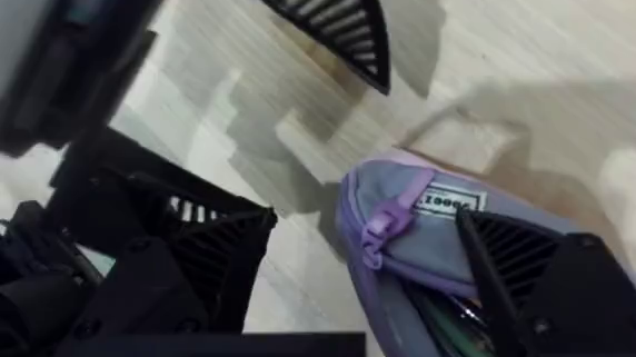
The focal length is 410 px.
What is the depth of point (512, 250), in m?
0.146
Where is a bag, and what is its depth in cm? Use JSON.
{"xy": [404, 196], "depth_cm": 21.5}
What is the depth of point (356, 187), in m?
0.225
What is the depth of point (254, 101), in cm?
30.4
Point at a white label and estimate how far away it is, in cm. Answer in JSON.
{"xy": [443, 198], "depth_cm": 22.5}
